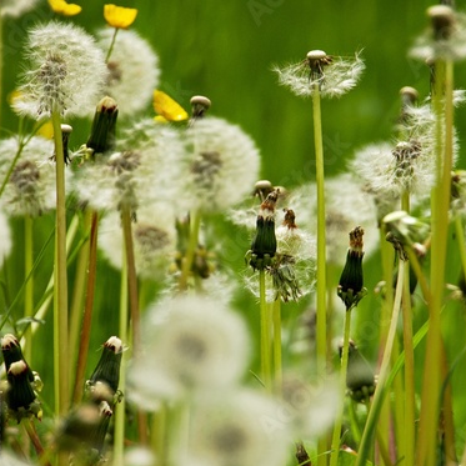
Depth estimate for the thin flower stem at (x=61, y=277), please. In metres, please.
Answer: 0.603
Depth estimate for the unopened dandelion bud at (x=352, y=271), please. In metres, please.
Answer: 0.659
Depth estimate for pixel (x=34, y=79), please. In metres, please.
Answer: 0.652
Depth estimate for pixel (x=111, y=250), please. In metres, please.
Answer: 0.872
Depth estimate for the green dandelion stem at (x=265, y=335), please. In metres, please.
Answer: 0.671
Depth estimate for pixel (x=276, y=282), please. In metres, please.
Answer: 0.676
